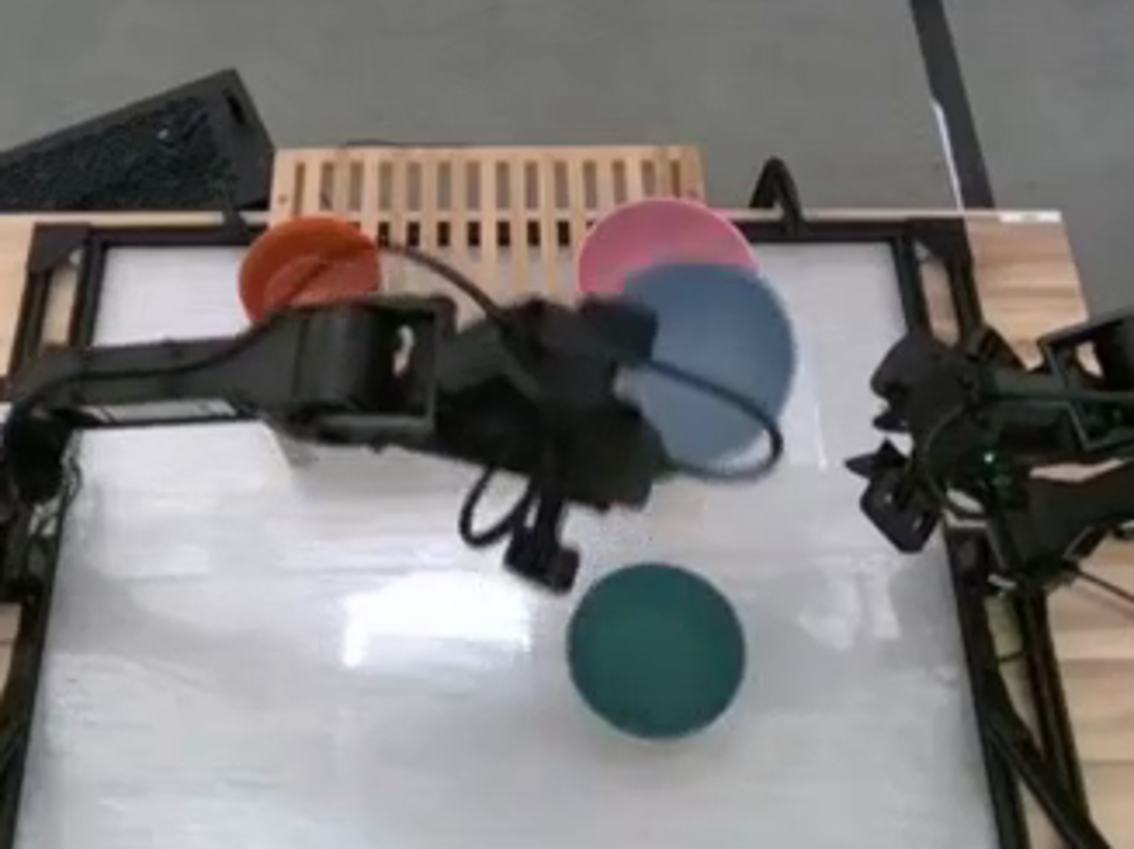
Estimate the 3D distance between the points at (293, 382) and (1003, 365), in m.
0.52
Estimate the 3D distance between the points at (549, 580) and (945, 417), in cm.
25.6
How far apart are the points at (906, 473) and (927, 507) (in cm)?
2.9
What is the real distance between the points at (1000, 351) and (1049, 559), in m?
0.21
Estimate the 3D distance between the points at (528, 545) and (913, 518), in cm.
26.9
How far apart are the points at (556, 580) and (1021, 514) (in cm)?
45.8
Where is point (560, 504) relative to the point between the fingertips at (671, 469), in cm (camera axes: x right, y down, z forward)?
-7.8, 1.8, -4.8
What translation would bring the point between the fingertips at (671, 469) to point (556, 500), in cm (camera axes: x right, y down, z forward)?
-8.0, 1.6, -5.1
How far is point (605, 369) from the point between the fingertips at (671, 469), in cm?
9.8
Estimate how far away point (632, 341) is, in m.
0.66
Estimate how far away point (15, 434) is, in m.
0.65
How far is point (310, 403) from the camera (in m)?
0.57
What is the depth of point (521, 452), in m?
0.64
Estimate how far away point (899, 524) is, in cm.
74.0
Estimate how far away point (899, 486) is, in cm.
74.2
